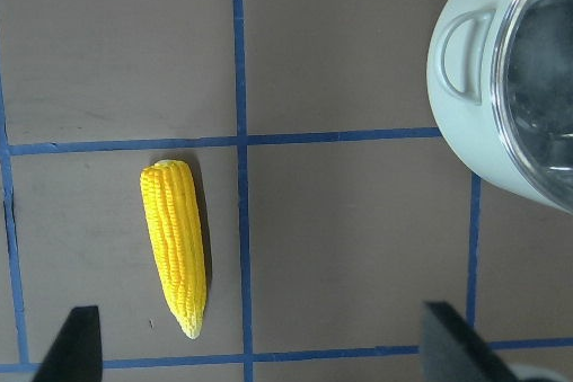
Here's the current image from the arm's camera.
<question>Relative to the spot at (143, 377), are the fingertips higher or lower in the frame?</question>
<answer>higher</answer>
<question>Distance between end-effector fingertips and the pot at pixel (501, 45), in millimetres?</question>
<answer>324 mm</answer>
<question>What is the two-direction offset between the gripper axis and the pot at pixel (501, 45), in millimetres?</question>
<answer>right: 200 mm and up: 95 mm</answer>
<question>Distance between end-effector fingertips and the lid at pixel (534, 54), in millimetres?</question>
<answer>440 mm</answer>
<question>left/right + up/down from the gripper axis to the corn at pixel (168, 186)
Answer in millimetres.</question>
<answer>left: 56 mm and down: 30 mm</answer>
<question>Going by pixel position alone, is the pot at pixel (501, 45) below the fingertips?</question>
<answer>no</answer>
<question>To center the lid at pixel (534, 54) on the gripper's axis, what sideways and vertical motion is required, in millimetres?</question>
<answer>right: 280 mm and up: 92 mm</answer>
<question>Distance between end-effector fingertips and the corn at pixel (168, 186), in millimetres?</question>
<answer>330 mm</answer>
